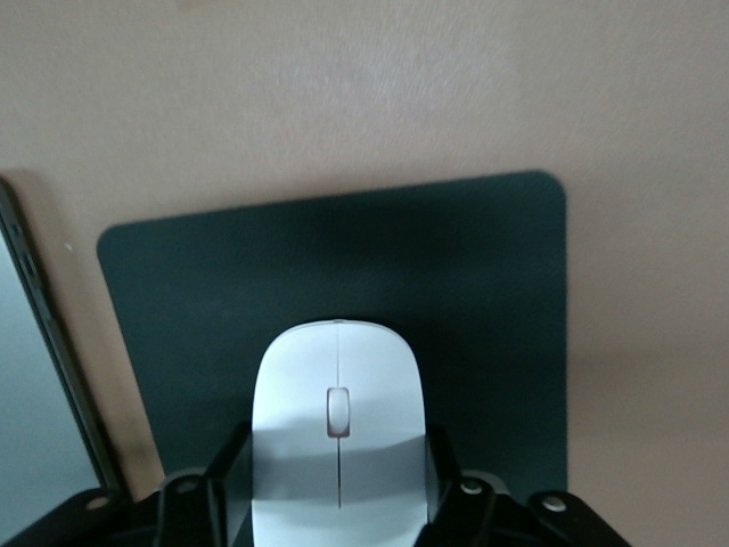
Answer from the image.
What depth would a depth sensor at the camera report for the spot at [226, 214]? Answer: It's roughly 5.9 inches from the lens.
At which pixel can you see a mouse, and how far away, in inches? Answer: [338, 431], 5.7 inches
